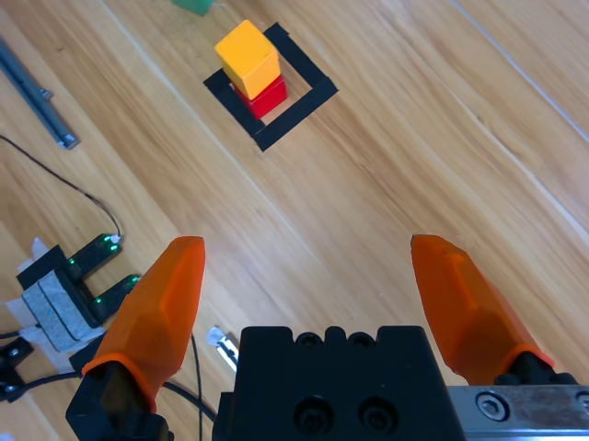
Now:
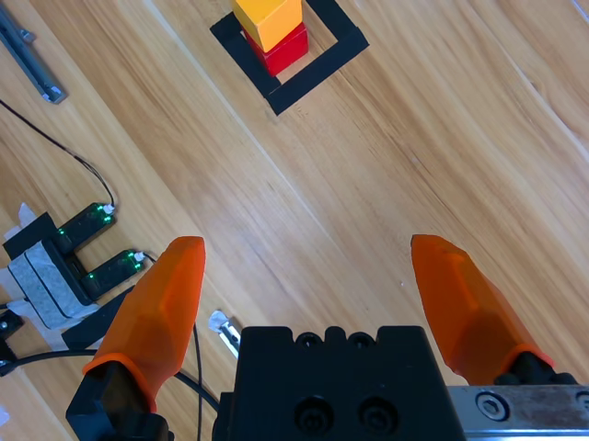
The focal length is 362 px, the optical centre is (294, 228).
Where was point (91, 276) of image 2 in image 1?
[98, 300]
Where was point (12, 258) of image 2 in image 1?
[25, 288]
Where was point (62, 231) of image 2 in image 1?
[72, 261]
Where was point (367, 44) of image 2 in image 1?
[337, 90]
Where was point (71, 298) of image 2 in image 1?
[80, 321]
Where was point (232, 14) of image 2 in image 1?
[221, 70]
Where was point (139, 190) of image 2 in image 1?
[142, 221]
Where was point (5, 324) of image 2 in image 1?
[15, 351]
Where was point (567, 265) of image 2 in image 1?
[523, 269]
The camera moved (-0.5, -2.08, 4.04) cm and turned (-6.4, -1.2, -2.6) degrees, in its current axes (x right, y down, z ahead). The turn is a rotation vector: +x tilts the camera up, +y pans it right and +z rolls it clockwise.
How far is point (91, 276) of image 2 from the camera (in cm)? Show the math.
In image 1: (98, 300)
Lens distortion: small
With the camera's turn undone = (98, 300) rotated by (6.4, 1.2, 2.6) degrees = (108, 250)
Parallax in y = 250 - 276 = -26 px
Pixels from centre = 250 - 228 = 22 px
Depth = (focal length · move down - pixels from centre · move ahead) / parallax = (362 · (-2.08) - 22 · 4.04) / (-26) = (-752.96 - 88.88) / (-26) = -841.84 / (-26) = 32.4 cm
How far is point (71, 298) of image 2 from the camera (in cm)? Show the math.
In image 1: (80, 321)
Lens distortion: small
With the camera's turn undone = (80, 321) rotated by (6.4, 1.2, 2.6) degrees = (91, 269)
Parallax in y = 269 - 298 = -29 px
Pixels from centre = 269 - 228 = 41 px
Depth = (focal length · move down - pixels from centre · move ahead) / parallax = (362 · (-2.08) - 41 · 4.04) / (-29) = (-752.96 - 165.64) / (-29) = -918.6 / (-29) = 31.7 cm
